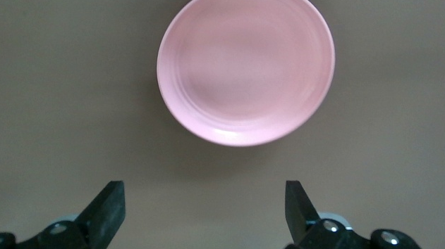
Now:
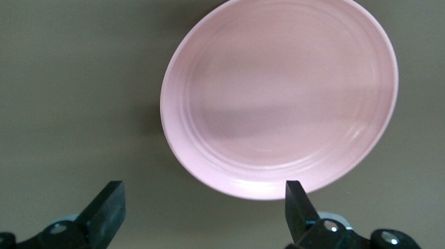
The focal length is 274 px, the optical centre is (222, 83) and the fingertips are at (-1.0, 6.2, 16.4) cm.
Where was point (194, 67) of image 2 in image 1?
[181, 44]
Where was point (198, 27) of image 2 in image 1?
[181, 14]
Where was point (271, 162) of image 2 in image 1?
[246, 118]
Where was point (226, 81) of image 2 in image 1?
[206, 54]
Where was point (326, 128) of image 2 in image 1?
[286, 90]
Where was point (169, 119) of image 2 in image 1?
[164, 83]
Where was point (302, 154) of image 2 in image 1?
[269, 111]
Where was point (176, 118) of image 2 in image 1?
[169, 83]
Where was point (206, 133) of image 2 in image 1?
[194, 95]
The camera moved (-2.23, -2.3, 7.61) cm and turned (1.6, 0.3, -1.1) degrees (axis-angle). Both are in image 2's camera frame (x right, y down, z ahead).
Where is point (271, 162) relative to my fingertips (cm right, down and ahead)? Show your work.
Match in image 1: (246, 118)
Lens distortion: small
With the camera's turn undone = (246, 118) rotated by (-1.6, -0.3, 1.1) degrees = (244, 126)
Disparity in y = 126 - 162 = -36 px
Pixels from centre = 126 - 83 = 43 px
Depth = (focal length * move down - pixels from centre * move ahead) / disparity = (274 * (-2.3) - 43 * 7.61) / (-36) = (-630.2 - 327.23) / (-36) = -957.43 / (-36) = 26.6 cm
Right of the camera = (x - centre x) * depth / focal length = (271 - 222) * 26.6 / 274 = 4.8 cm
Down from the camera = (y - centre y) * depth / focal length = (162 - 83) * 26.6 / 274 = 7.7 cm
Offset = (right, down, depth) - fingertips = (4.8, 7.7, 26.6) - (-1.0, 6.2, 16.4) = (5.8, 1.5, 10.2) cm
Between the fingers? no
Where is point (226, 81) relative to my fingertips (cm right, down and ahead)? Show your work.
Match in image 1: (206, 54)
Lens distortion: small
With the camera's turn undone = (206, 54) rotated by (-1.6, -0.3, 1.1) degrees = (205, 61)
Disparity in x = 205 - 226 = -21 px
Pixels from centre = 205 - 222 = -17 px
Depth = (focal length * move right - pixels from centre * move ahead) / disparity = (274 * (-2.23) - (-17) * 7.61) / (-21) = (-611.02 - (-129.37)) / (-21) = -481.65 / (-21) = 22.9 cm
Right of the camera = (x - centre x) * depth / focal length = (226 - 222) * 22.9 / 274 = 0.3 cm
Down from the camera = (y - centre y) * depth / focal length = (81 - 83) * 22.9 / 274 = -0.2 cm
Offset = (right, down, depth) - fingertips = (0.3, -0.2, 22.9) - (-1.0, 6.2, 16.4) = (1.3, -6.4, 6.5) cm
Between the fingers? no
